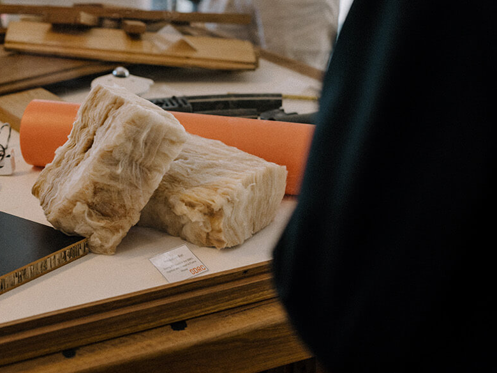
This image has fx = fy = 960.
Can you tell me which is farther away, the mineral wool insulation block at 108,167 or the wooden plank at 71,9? wooden plank
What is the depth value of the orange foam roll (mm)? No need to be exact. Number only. 1381
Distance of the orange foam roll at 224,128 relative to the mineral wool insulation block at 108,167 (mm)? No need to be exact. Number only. 276
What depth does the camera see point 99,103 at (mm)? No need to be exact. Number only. 1235
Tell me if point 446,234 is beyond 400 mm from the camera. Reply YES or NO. YES
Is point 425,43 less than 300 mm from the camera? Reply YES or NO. NO
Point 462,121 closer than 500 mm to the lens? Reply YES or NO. NO
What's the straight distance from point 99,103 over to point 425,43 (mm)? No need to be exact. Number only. 587
